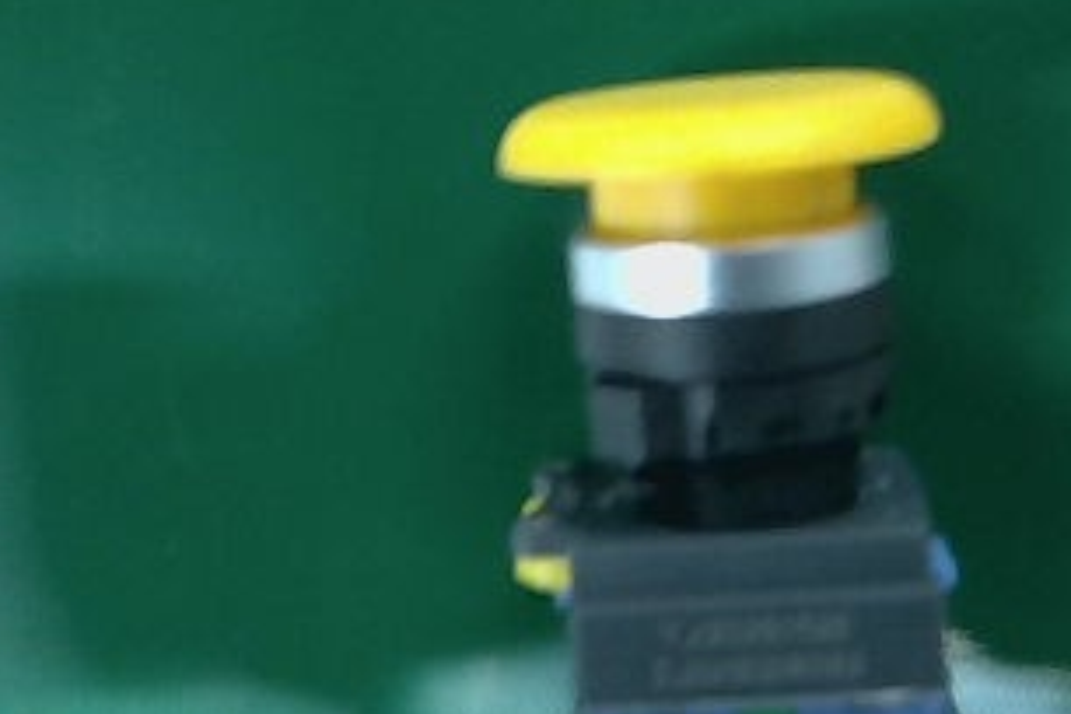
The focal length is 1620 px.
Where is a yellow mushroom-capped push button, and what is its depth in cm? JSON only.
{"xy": [736, 155], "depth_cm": 13.3}
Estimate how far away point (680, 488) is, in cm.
13.6
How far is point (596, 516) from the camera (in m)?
0.140
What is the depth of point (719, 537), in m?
0.133
